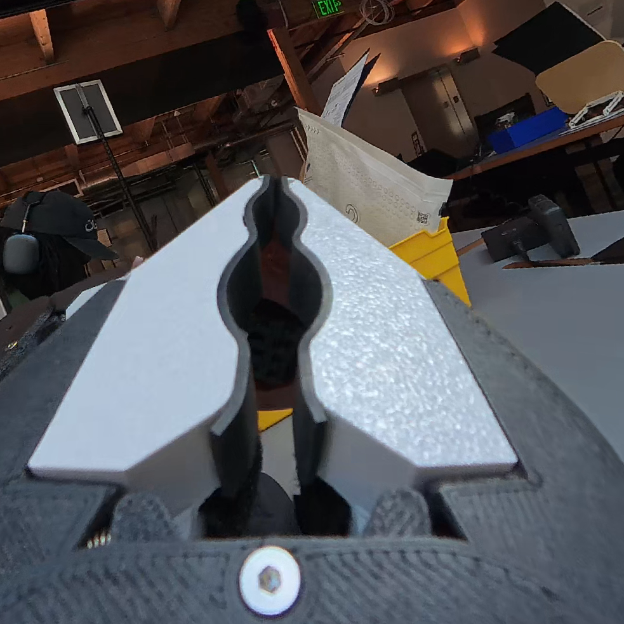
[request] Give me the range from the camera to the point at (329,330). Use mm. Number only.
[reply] 87
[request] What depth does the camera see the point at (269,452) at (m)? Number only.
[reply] 0.453
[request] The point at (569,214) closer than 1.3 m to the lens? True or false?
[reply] False.
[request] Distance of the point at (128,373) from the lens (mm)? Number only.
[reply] 78
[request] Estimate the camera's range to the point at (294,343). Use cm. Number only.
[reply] 16.2
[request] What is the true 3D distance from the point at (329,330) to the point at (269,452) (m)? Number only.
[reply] 0.385
